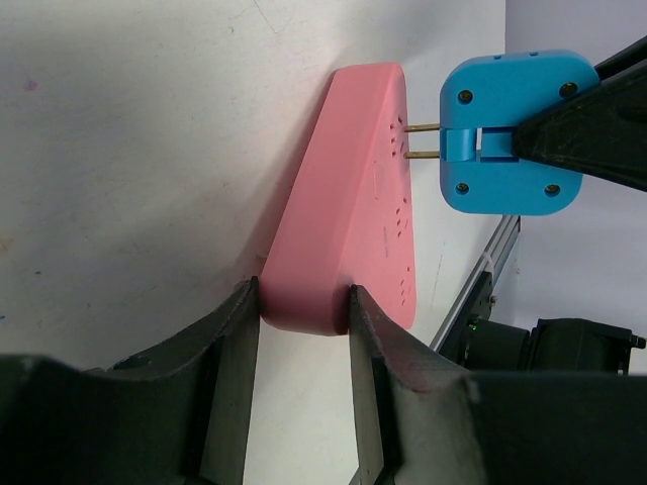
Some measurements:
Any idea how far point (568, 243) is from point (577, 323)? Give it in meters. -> 0.294 m
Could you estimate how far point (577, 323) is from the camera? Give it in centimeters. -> 36.2 cm
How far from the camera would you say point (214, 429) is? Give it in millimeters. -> 81 mm
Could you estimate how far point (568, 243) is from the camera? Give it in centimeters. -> 60.7 cm
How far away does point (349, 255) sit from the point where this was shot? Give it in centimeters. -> 14.7 cm
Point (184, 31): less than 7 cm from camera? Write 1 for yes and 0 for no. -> 0
